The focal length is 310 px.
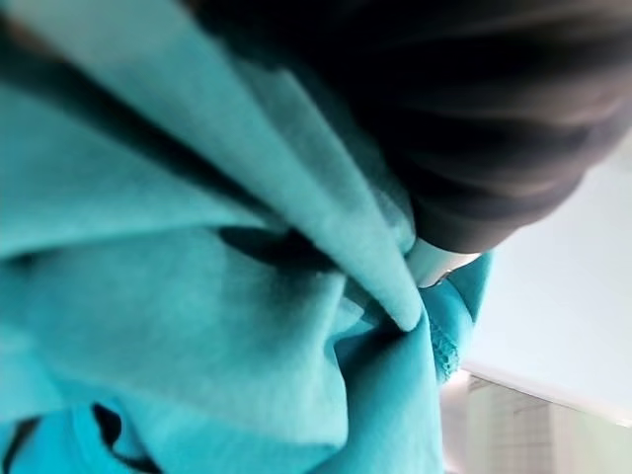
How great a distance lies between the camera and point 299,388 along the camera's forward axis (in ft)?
0.215

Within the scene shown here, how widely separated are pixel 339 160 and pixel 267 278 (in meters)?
0.028

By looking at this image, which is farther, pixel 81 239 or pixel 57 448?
pixel 57 448

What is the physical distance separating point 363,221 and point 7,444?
0.096 meters

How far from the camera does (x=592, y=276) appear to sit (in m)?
0.751

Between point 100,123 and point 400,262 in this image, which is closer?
point 100,123

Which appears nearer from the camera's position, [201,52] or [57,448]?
[201,52]

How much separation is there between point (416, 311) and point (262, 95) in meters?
0.063

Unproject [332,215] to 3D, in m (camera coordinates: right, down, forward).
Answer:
(0.002, -0.008, 0.062)

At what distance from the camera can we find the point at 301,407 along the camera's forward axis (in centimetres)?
6.6

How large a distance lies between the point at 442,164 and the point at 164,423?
7.8cm

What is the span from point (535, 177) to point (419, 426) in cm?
6.9

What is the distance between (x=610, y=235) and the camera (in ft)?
2.474

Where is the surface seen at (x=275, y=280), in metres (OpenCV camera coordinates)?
(-0.010, 0.006, 0.065)

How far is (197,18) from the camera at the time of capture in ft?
0.157

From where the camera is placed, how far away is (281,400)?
0.209 feet

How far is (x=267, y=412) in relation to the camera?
6.3 cm

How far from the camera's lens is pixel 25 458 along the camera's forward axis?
7.2cm

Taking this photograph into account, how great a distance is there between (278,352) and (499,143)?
6.1 cm

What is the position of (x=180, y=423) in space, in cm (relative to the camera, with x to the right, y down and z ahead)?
(-2.8, 3.3, 6.1)

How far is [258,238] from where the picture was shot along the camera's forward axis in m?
0.063
